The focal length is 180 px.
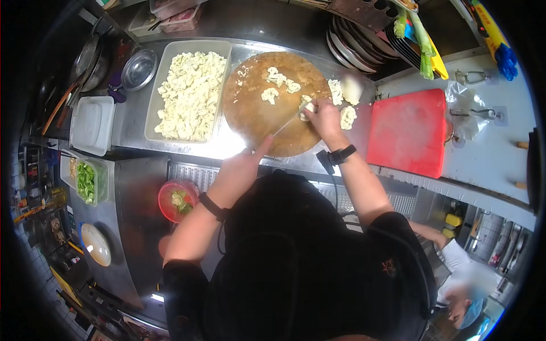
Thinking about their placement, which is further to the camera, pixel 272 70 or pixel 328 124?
pixel 272 70

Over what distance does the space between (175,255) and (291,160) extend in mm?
508

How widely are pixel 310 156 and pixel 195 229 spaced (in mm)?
492

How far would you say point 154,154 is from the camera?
2.783 feet

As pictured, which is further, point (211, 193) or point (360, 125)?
point (360, 125)

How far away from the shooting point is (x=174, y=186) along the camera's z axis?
1.00 m

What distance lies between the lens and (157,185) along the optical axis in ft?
3.34

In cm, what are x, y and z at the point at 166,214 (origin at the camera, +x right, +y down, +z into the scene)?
(-76.3, 29.8, 103.8)

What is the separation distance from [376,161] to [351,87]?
1.052 feet

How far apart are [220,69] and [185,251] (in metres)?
0.53

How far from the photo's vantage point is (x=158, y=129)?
482 mm

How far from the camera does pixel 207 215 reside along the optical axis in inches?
13.79

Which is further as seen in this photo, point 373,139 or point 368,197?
point 373,139

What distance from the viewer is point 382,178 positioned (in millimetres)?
1721

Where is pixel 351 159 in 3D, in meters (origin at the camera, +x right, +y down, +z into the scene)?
(0.186, -0.030, 0.399)

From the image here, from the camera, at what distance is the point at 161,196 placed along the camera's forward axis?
985 mm

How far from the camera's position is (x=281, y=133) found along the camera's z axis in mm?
539

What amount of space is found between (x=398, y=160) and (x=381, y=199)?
270 mm

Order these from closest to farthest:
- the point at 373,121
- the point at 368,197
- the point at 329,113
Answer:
the point at 368,197 → the point at 329,113 → the point at 373,121

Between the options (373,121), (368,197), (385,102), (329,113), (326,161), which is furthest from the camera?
(373,121)

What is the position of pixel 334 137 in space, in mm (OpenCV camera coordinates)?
(151, -87, 421)

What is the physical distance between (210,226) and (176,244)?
89 millimetres

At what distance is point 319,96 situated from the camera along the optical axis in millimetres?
536
